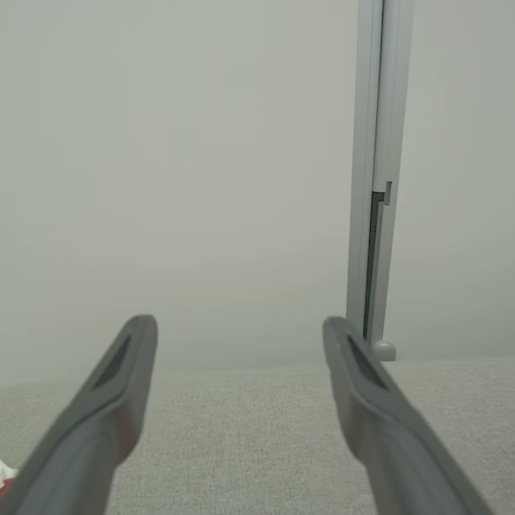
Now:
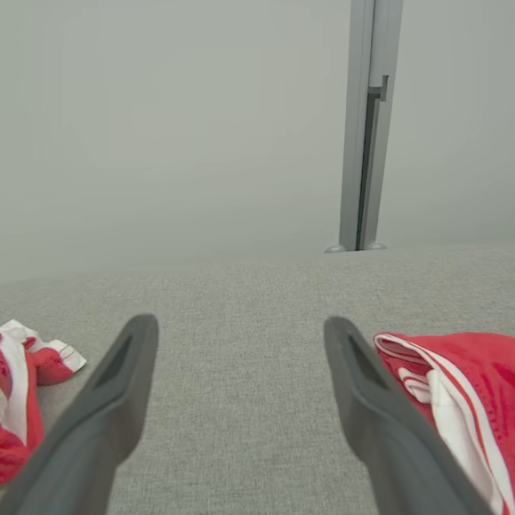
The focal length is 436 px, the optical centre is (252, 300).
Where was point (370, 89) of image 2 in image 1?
[374, 192]
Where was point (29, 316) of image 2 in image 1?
[14, 440]
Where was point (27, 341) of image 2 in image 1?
[5, 483]
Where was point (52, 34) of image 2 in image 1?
[65, 139]
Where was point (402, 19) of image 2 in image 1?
[404, 130]
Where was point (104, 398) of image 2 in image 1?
on the gripper
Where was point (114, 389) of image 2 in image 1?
on the gripper
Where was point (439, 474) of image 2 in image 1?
on the gripper
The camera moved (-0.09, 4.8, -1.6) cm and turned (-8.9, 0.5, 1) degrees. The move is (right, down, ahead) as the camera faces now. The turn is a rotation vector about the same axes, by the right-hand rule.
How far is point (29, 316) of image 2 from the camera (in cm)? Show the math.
In image 1: (14, 440)
Lens distortion: small
Without the rotation = (14, 440) rotated by (8.9, -0.5, -1) degrees = (20, 373)
Parallax in y = 373 - 316 = 57 px
Pixels from centre = 373 - 300 = 73 px
Depth = (focal length · move down - pixels from centre · move ahead) / parallax = (436 · 4.8 - 73 · (-1.6)) / 57 = (2092.8 - (-116.8)) / 57 = 2209.6 / 57 = 38.8 cm
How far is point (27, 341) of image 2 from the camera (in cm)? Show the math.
In image 1: (5, 483)
Lens distortion: small
Without the rotation = (5, 483) rotated by (8.9, -0.5, -1) degrees = (15, 412)
Parallax in y = 412 - 341 = 71 px
Pixels from centre = 412 - 300 = 112 px
Depth = (focal length · move down - pixels from centre · move ahead) / parallax = (436 · 4.8 - 112 · (-1.6)) / 71 = (2092.8 - (-179.2)) / 71 = 2272 / 71 = 32.0 cm
